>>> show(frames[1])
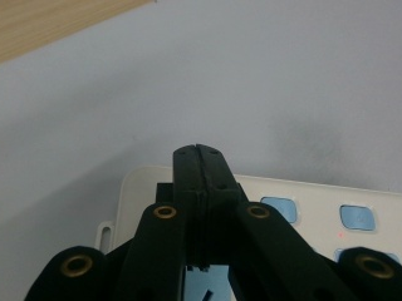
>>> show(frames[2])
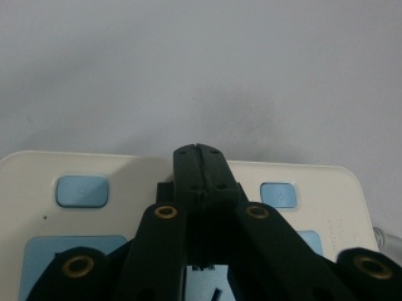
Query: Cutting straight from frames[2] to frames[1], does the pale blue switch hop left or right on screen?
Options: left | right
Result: right
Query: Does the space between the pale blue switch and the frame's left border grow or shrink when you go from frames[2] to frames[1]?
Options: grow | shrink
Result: grow
